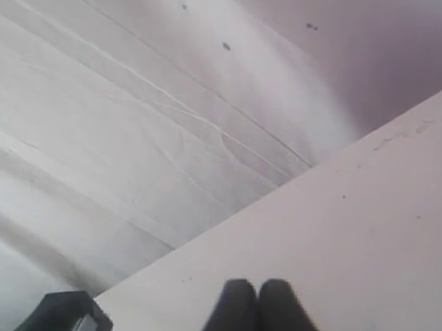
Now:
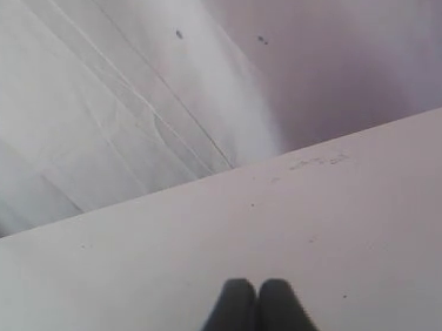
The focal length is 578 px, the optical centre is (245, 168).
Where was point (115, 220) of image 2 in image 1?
[208, 246]
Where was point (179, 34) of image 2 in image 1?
[226, 46]
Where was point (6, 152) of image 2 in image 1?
[91, 207]
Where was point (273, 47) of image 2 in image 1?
[324, 32]
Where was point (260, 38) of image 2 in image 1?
[308, 26]
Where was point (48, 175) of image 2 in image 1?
[134, 220]
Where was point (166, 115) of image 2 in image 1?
[232, 131]
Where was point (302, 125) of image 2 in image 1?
[373, 103]
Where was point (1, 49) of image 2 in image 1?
[64, 110]
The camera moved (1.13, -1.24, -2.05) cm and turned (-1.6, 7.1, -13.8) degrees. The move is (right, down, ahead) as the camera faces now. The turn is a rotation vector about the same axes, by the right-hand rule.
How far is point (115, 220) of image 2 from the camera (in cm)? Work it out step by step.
Match in image 1: (208, 246)
Lens distortion: small
Without the rotation = (208, 246) rotated by (1.6, -7.1, 13.8) degrees = (120, 211)
Shift in y = 211 - 220 = -9 px, too small to triangulate
Depth by eye ~ 78.7 cm
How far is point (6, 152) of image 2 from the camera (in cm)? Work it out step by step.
Match in image 1: (91, 207)
Lens distortion: small
Without the rotation = (91, 207) rotated by (1.6, -7.1, 13.8) degrees = (9, 144)
Shift in y = 144 - 152 = -8 px, too small to triangulate
Depth by eye ~ 103.5 cm
